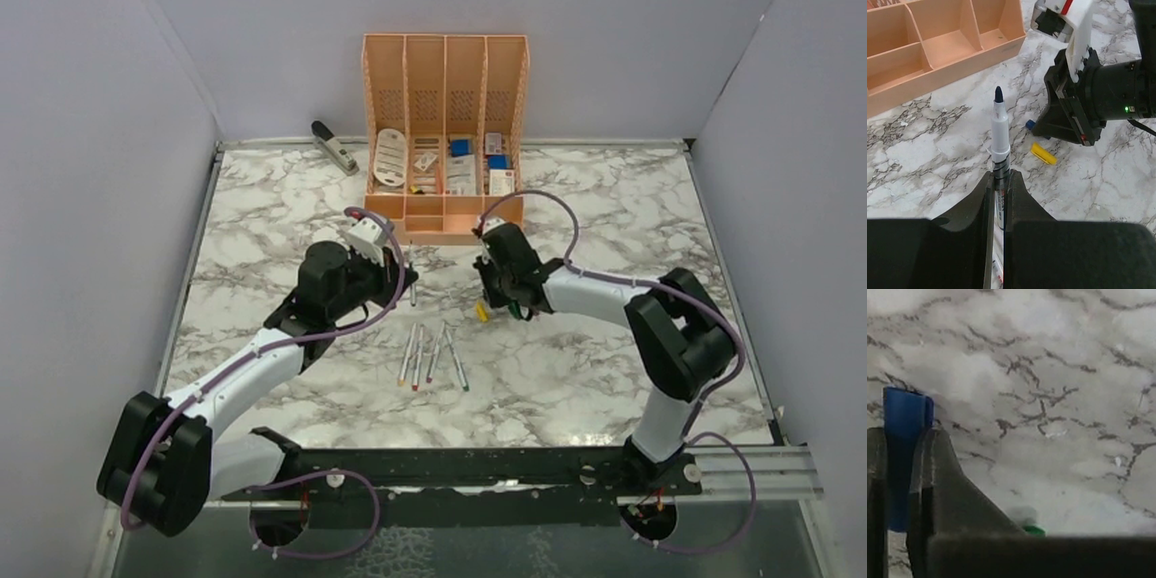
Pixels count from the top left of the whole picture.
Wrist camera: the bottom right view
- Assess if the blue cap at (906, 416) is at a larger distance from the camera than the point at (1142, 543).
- yes
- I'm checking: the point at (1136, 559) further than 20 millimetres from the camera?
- yes
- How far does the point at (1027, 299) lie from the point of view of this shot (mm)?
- approx. 150 millimetres
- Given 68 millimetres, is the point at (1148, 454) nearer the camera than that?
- no
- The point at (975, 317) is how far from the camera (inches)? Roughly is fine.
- approx. 6 inches
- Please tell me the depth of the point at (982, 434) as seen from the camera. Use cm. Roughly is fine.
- approx. 16 centimetres
